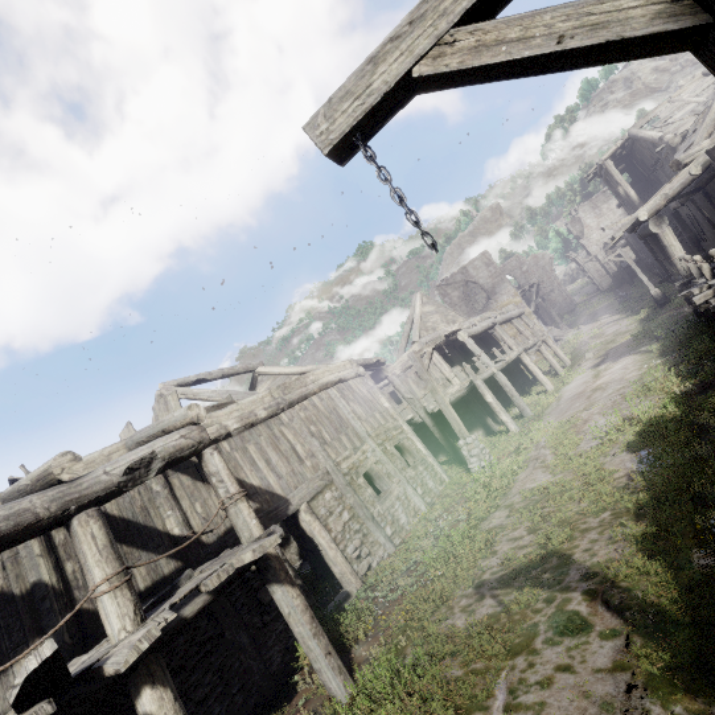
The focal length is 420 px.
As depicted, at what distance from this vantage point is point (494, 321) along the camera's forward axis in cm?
2512

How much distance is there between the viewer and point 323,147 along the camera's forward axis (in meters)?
1.89

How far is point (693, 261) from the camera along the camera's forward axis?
39.4 ft

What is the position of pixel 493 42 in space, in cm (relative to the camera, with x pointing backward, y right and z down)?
(-157, 51, -120)

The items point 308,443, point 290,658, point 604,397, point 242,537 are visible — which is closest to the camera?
point 242,537

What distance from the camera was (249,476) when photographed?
10689 millimetres

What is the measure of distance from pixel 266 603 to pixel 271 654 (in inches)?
34.3

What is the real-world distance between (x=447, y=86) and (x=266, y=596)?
32.3 ft

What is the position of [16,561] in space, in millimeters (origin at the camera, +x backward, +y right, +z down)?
(-6722, -5537, 3278)

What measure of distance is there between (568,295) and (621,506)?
59094mm

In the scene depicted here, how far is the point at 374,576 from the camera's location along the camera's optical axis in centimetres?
1081

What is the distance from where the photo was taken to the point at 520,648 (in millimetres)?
5501

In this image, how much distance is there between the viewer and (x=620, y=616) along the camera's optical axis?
16.5 ft

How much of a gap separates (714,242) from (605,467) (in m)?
16.3

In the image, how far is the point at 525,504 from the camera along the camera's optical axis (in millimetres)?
9659

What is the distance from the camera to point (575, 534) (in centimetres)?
729

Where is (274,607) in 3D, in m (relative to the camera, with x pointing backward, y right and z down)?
(-9.11, -1.79, 5.21)

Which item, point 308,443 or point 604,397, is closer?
point 308,443

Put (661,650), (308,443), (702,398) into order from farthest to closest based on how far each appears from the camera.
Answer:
(308,443)
(702,398)
(661,650)

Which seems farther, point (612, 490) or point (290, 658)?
point (290, 658)

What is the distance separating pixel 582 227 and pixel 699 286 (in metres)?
58.1

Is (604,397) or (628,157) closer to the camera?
(604,397)

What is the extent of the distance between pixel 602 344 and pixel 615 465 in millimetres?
22688
